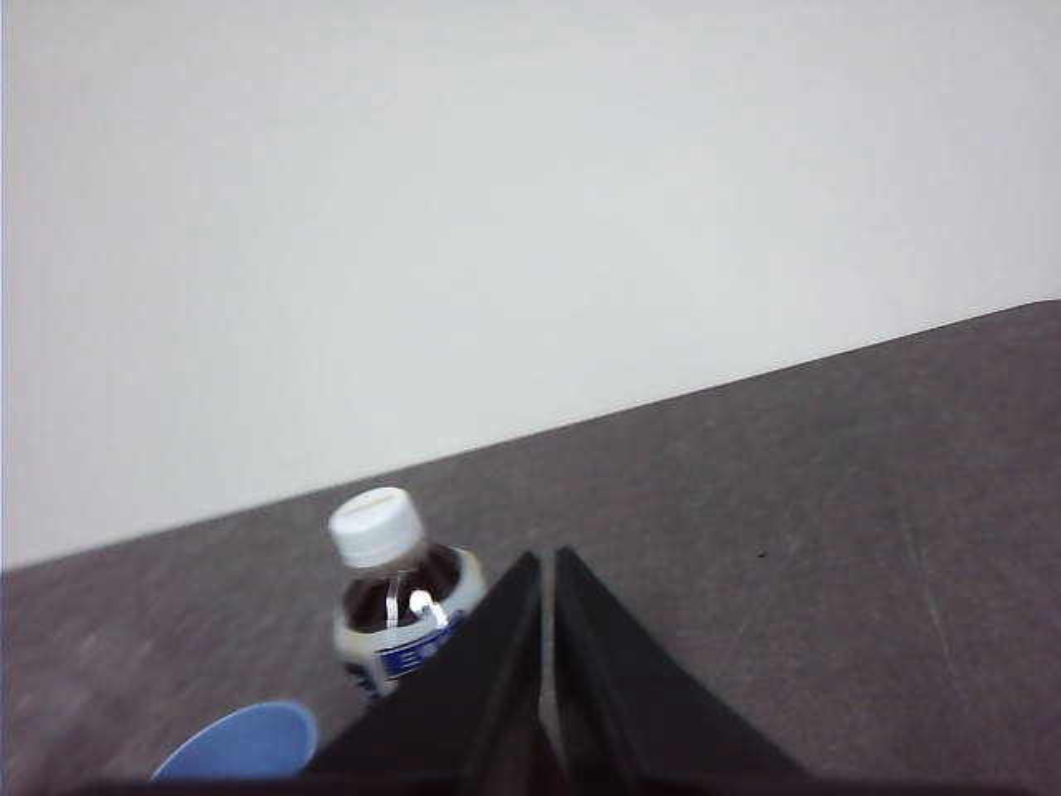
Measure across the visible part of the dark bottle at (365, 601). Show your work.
Actual size ~ 4.9 cm
Edge pixels: (333, 637), (426, 536)
Apparent size = sqrt((426 - 333)**2 + (637 - 536)**2) = 137 px
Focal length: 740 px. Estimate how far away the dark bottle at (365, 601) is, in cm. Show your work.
Depth = focal length * actual size / apparent size = 740 * 4.9 / 137 = 26.5 cm
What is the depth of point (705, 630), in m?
0.462
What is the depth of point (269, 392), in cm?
76.7
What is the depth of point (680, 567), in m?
0.523
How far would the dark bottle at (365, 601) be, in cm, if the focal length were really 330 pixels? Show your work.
Depth = focal length * actual size / apparent size = 330 * 4.9 / 137 = 11.8 cm
